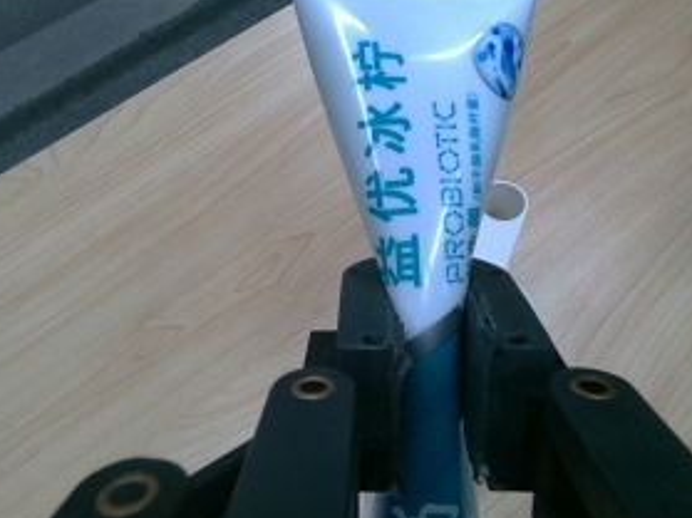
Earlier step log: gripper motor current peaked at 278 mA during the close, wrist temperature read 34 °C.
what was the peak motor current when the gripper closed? It peaked at 278 mA.
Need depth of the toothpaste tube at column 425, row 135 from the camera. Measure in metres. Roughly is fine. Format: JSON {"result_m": 0.08}
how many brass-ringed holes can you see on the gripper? There are three brass-ringed holes in view.
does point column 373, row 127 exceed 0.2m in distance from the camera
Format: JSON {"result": false}
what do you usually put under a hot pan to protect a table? a trivet
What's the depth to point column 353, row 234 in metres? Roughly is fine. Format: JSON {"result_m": 0.34}
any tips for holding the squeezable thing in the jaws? Grip it gently, since squeezing too hard could force the contents out or burst it.
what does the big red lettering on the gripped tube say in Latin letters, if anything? PROBIOTIC, but it's teal, not red
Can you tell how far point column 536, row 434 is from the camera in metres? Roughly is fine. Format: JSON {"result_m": 0.08}
